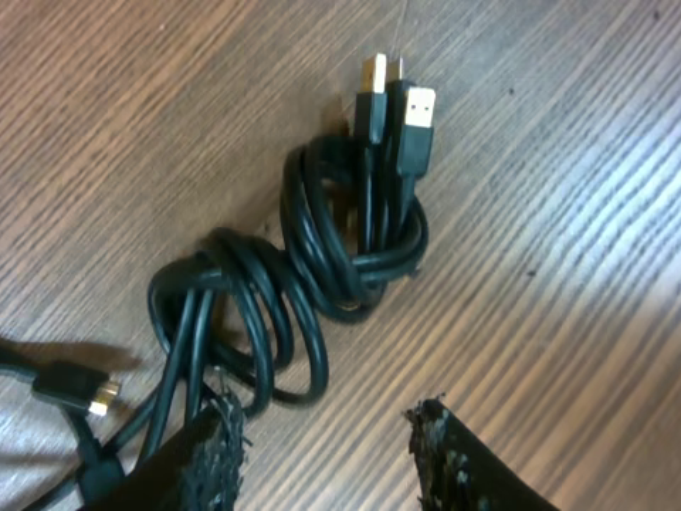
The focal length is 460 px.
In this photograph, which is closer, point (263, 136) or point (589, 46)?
point (263, 136)

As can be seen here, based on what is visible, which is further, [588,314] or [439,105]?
[588,314]

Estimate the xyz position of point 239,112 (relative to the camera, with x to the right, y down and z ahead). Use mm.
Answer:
(-40, -56, 180)

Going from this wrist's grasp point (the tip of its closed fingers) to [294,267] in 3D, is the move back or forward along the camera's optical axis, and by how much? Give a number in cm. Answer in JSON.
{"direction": "forward", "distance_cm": 4.9}

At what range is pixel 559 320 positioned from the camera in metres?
0.214

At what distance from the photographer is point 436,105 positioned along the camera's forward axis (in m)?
0.196

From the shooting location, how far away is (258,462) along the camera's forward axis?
0.623ft

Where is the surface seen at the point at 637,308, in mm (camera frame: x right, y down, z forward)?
(144, 26, 223)

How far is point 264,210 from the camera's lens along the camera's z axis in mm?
185

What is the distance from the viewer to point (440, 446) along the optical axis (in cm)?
7.6

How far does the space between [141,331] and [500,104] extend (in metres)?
0.178

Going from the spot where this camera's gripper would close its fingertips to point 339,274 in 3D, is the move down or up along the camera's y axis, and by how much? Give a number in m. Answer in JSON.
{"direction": "up", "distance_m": 0.028}

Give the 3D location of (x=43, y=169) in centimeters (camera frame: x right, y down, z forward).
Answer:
(-11.0, -3.2, 16.8)

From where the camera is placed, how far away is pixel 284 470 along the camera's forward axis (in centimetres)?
19.2

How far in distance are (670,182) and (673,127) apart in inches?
1.04

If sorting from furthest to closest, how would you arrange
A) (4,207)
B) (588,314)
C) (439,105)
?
1. (588,314)
2. (439,105)
3. (4,207)

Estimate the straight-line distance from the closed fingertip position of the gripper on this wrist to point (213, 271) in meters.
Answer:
0.068

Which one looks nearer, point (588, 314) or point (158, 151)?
point (158, 151)

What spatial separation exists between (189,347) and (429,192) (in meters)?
0.115

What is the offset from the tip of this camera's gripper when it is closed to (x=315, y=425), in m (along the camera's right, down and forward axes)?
(-0.009, 0.038, 0.099)

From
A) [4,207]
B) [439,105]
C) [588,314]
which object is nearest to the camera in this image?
[4,207]

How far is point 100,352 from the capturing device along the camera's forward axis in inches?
6.90

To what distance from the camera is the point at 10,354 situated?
0.551 feet

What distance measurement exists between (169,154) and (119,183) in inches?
0.85

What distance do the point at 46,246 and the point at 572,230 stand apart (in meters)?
0.221

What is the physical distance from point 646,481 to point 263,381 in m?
0.210

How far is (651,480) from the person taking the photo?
23.1cm
